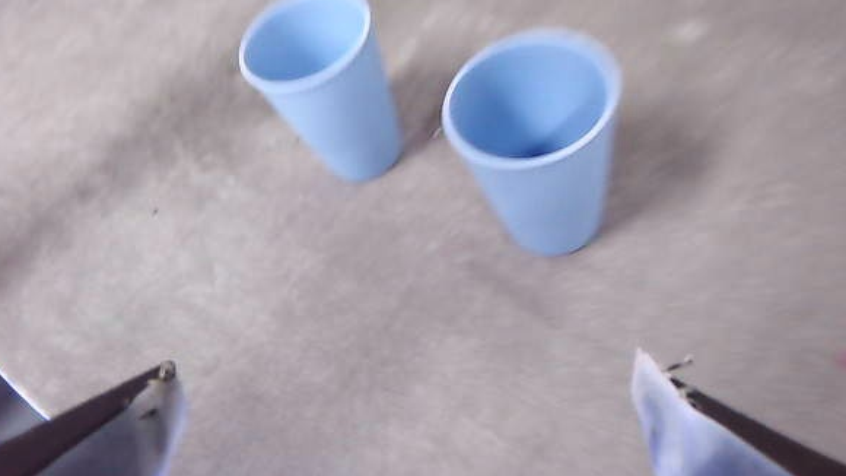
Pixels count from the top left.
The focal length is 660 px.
Relative to my fingers, the cup located at [308, 51] is on my left.
In the pointing direction, the distance still to close between the jaws and the cup located at [308, 51] is 12.8 inches.
